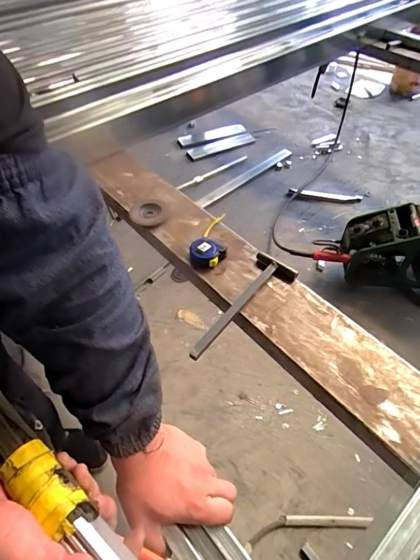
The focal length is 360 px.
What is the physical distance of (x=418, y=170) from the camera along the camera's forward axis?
78.83 inches

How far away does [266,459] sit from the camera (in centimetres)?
115.1

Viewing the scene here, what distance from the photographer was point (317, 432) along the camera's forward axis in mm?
1191

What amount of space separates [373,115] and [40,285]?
2536mm

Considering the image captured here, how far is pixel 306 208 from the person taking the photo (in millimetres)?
1807

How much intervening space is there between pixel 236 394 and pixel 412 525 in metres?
0.90

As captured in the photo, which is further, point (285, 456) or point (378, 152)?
point (378, 152)

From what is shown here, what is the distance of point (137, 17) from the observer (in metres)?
2.25

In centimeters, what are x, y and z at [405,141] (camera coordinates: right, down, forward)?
(112.6, -79.9, 208.2)

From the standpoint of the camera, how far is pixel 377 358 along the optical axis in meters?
0.63

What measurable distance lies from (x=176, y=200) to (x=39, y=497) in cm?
71.2

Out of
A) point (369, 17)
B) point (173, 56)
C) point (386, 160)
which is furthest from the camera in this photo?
point (386, 160)

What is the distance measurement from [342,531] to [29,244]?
3.859 ft

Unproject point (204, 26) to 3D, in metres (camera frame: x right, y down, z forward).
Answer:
(-0.027, -1.163, 1.661)

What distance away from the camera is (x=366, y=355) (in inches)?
24.96

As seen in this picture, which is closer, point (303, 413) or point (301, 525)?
point (301, 525)

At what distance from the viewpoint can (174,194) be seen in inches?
35.95

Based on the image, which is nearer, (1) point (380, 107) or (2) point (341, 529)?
(2) point (341, 529)

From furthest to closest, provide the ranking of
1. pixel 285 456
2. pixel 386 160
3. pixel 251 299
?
1. pixel 386 160
2. pixel 285 456
3. pixel 251 299

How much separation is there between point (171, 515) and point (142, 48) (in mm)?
2047

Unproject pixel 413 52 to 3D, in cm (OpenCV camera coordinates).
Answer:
(80.0, -89.5, 141.9)

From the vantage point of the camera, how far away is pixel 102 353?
12.68 inches

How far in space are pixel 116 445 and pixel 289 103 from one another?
2.57 metres
